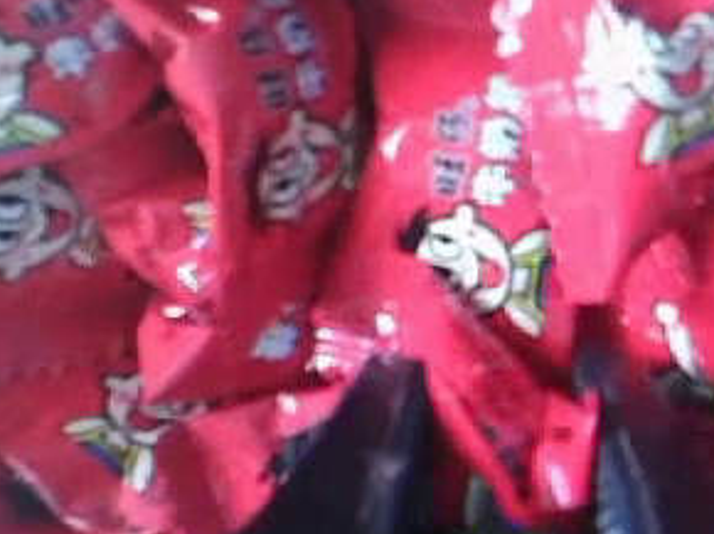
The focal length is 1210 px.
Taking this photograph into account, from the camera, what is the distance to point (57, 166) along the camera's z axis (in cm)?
12.5

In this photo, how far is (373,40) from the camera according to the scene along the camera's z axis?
12.6 centimetres

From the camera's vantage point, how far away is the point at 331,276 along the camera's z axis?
0.13 m

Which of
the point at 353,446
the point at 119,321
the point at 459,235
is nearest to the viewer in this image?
the point at 353,446

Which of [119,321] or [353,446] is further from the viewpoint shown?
[119,321]

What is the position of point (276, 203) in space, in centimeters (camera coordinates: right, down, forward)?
(-0.8, -0.6, 12.4)

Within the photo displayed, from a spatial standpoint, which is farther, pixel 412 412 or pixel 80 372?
pixel 80 372

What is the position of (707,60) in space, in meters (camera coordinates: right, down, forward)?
(0.030, -0.018, 0.101)

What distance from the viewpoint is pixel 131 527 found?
139 mm

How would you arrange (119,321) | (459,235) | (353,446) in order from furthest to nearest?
(119,321) > (459,235) > (353,446)

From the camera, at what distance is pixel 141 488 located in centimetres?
13.8

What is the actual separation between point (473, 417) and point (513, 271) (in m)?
0.02

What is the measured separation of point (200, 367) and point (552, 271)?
3.9cm

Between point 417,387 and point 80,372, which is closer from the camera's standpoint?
point 417,387

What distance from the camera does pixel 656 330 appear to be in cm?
11.2

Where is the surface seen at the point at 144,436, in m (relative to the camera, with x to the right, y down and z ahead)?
(-0.023, 0.018, 0.138)

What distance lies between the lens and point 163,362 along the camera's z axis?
131 mm

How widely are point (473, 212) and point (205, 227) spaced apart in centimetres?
2.8

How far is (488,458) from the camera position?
100 millimetres

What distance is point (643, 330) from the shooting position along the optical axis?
4.42 inches

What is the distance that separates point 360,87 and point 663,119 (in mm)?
36

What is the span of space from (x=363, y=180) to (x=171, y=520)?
4.2 cm

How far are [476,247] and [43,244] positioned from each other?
46 mm
